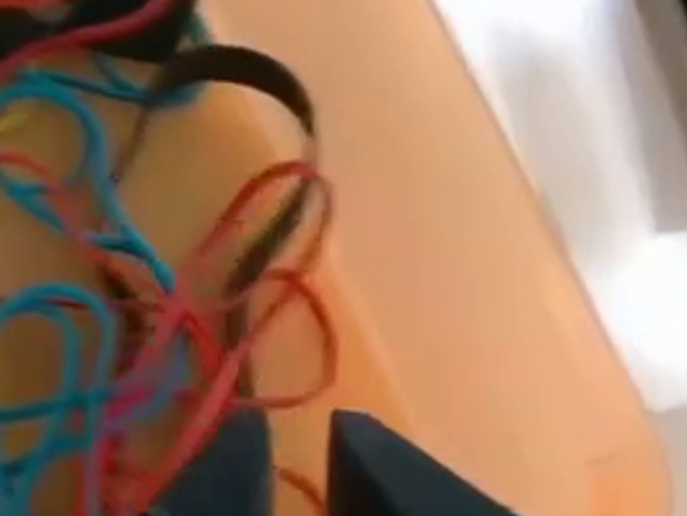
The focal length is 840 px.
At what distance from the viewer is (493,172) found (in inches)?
10.60

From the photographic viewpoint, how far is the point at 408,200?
0.250 metres

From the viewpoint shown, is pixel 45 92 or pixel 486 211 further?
pixel 486 211

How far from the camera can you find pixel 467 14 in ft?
0.929

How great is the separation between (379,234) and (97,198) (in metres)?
0.081

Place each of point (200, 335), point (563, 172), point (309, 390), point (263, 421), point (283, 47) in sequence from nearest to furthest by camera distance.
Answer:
point (263, 421) → point (200, 335) → point (309, 390) → point (283, 47) → point (563, 172)

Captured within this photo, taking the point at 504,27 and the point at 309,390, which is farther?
the point at 504,27

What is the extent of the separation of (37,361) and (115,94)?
0.070m

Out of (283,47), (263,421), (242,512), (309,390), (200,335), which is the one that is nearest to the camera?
(242,512)

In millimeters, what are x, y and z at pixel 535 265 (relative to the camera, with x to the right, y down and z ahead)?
(57, 3, 267)

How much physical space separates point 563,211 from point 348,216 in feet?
0.258

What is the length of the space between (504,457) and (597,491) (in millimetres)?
35

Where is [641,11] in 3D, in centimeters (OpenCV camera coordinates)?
(10.5, -8.8, 32.4)

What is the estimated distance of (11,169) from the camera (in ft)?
0.629

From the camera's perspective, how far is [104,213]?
18.8 cm

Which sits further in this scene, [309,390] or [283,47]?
[283,47]

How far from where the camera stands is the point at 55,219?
0.188 m

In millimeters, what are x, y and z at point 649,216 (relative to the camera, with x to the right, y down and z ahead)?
(100, -13, 296)

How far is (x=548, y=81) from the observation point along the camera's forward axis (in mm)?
291

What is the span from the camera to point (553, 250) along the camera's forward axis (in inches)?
10.71

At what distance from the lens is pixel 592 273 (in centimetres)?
27.7

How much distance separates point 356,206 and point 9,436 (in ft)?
0.377

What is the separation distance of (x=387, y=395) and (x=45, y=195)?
0.335ft
